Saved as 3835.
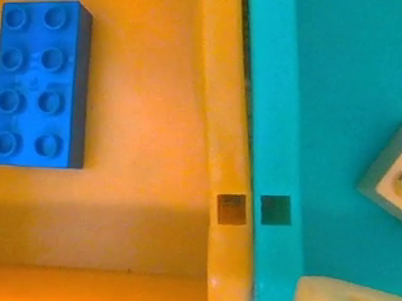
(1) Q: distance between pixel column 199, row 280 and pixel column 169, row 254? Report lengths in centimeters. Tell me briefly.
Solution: Somewhere around 1.5 cm.
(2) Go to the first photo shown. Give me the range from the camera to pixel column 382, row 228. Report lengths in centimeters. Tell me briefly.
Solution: Its depth is about 19.2 cm.
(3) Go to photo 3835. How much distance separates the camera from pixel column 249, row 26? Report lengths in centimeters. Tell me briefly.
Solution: Close to 12.3 cm.
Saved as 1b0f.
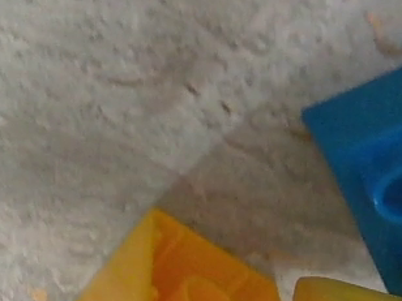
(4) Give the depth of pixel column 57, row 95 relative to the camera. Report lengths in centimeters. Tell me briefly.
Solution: Depth: 9.3 cm.
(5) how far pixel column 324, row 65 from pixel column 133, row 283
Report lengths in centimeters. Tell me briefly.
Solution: Just about 5.0 cm.
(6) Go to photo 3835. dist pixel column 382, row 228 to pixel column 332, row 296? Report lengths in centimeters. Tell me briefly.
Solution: approx 11.3 cm
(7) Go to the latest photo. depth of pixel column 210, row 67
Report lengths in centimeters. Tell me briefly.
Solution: About 9.2 cm from the camera.
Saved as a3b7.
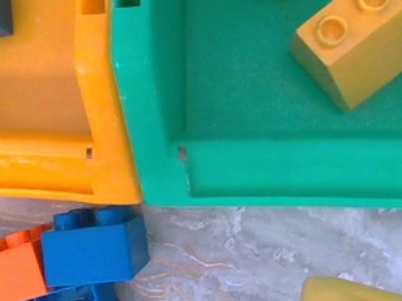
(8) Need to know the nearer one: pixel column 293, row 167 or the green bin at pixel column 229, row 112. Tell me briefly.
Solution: Going with pixel column 293, row 167.
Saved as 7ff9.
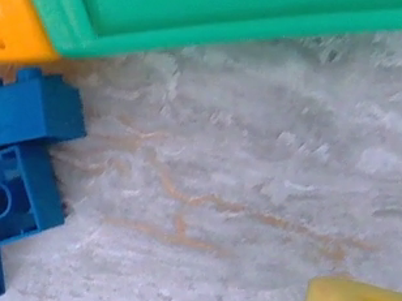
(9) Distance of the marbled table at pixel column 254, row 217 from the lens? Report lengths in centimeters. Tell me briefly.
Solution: Roughly 17.8 cm.
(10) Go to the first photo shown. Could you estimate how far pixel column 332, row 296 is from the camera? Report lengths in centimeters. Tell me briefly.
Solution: Roughly 8.7 cm.
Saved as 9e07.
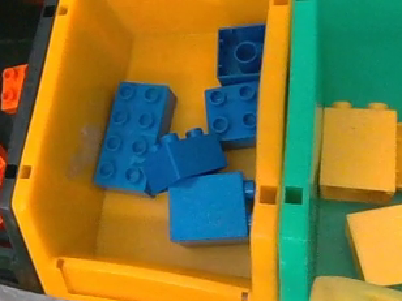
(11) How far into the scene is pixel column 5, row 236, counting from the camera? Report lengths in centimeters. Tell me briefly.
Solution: About 31.6 cm.
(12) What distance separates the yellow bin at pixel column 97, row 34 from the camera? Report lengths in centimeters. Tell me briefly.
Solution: Depth: 28.1 cm.
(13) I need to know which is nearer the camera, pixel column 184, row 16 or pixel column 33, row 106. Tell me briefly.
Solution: Pixel column 33, row 106, by the look of it.
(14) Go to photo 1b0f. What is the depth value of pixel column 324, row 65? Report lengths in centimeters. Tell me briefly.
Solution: The camera is 9.2 cm from pixel column 324, row 65.
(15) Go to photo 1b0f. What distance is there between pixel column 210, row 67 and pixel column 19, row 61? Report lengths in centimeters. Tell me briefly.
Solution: roughly 3.5 cm
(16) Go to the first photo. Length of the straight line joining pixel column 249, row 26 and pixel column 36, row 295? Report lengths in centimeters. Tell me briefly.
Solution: Best guess: 11.2 cm.
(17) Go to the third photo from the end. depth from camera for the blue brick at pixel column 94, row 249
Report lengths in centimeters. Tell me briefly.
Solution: The blue brick at pixel column 94, row 249 sits about 17.5 cm away.
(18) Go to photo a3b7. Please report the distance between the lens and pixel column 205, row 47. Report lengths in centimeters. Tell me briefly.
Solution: 19.9 cm, roughly.
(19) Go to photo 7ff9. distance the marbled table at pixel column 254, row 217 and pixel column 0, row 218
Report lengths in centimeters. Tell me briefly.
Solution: They're about 9.1 cm apart.
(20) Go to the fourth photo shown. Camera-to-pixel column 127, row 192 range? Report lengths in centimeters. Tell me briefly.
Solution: Approximately 18.7 cm.
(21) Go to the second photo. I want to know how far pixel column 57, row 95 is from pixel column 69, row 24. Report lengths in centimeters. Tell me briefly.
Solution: My estimate is 1.4 cm.
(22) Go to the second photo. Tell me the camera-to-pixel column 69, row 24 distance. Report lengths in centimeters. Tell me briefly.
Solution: 8.7 cm or so.
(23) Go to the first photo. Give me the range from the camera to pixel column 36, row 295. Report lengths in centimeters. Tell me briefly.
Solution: 16.8 cm or so.
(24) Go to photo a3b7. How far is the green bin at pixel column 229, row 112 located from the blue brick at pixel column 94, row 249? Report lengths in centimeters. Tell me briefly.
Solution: About 7.1 cm apart.
